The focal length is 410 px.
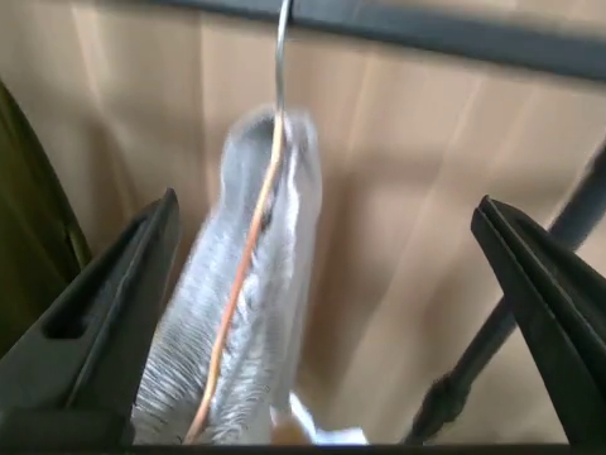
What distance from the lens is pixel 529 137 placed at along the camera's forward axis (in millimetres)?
444

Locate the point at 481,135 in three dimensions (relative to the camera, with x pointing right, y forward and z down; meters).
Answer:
(0.193, 0.446, -0.099)

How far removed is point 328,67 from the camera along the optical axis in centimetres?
40.0

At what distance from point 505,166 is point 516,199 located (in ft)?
0.194

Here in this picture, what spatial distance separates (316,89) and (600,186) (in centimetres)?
26.9

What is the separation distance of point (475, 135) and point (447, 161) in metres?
0.041

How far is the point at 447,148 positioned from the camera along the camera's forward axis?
1.507 feet

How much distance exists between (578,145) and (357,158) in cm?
24.0

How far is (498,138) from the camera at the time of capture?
44.6 cm

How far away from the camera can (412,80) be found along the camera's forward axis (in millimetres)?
405

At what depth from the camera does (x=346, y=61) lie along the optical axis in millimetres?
394

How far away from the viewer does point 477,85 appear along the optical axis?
0.404 metres

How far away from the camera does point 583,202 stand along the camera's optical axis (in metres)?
0.234

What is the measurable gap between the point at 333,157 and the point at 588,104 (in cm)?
26.5

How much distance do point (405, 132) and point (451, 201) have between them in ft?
0.405

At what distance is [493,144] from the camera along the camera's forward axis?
452 millimetres

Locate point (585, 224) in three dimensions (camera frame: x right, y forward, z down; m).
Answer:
(0.163, 0.238, -0.002)

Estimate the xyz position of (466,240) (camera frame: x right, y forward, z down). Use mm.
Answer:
(224, 567, 18)
